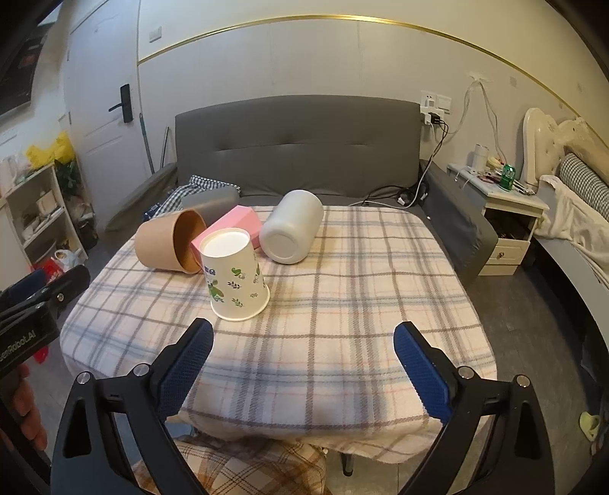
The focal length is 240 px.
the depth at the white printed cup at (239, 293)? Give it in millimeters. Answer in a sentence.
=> In this image, the depth of the white printed cup at (239, 293) is roughly 227 millimeters.
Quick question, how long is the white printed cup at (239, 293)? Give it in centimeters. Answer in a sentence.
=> The true length of the white printed cup at (239, 293), not its pixel size, is 9.9 centimeters.
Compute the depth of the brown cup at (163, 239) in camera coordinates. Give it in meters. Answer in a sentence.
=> The brown cup at (163, 239) has a depth from the camera of 0.259 meters.
